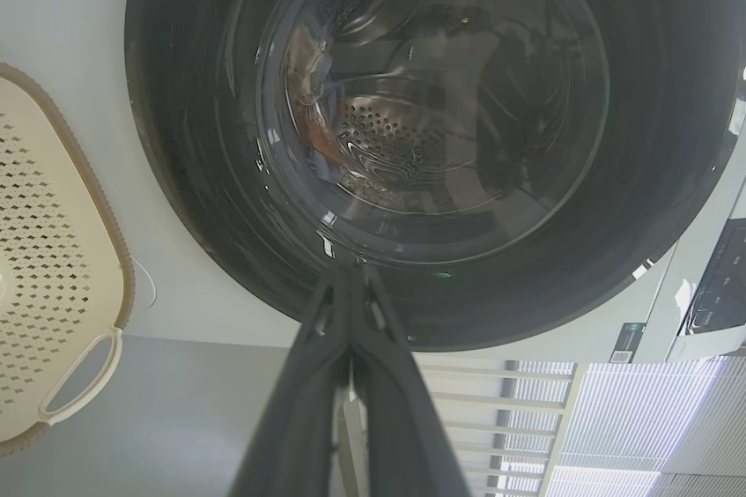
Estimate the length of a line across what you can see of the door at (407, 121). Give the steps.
Physical size ≈ 46.5 cm
Endpoints: (136, 121), (730, 121)
Size in pixels = 730 - 136 = 594 px
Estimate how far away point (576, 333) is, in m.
0.465
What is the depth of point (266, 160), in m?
0.422
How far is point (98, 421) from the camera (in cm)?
57.9
